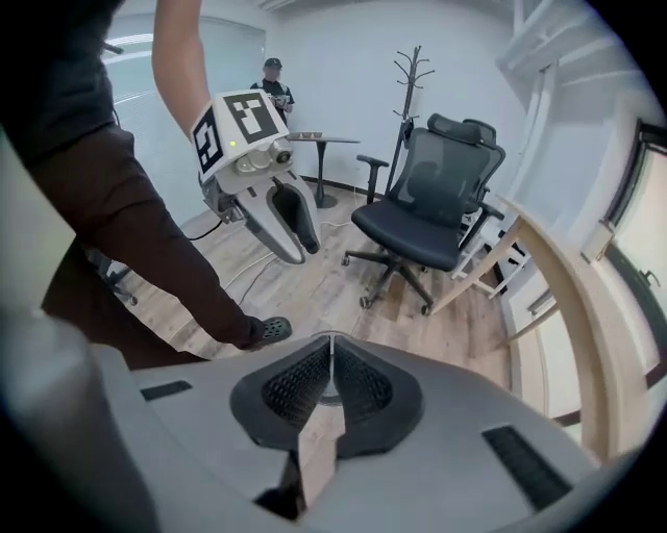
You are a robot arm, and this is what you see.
**Which is farther out, the surface at (283, 134) or the surface at (462, 234)?**
the surface at (462, 234)

**Quick check: how far is the surface at (283, 134) from the surface at (304, 171) in metres?**
2.608 meters

**How do the surface at (479, 226) and the surface at (467, 353) compare, which is closer to the camera?**
the surface at (479, 226)

**The surface at (467, 353) and the surface at (380, 297): distance in metres?**
0.638 meters

**As seen in the photo, which lies farther from the camera: the surface at (304, 171) or the surface at (380, 297)?**
the surface at (304, 171)

